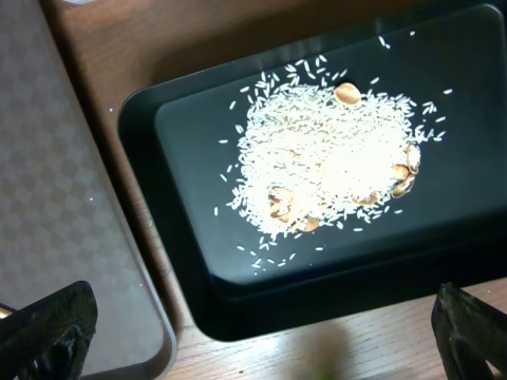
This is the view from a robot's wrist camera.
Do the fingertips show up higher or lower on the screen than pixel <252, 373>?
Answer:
The fingertips are higher in the shot.
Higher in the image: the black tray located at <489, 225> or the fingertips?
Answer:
In the image, the black tray located at <489, 225> appears higher than the fingertips.
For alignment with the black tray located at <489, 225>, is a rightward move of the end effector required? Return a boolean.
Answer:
True
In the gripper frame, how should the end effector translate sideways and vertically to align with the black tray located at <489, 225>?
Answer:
You'd move 175 millimeters right and 63 millimeters down.
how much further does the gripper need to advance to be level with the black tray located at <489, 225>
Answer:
I'd say 155 millimeters.
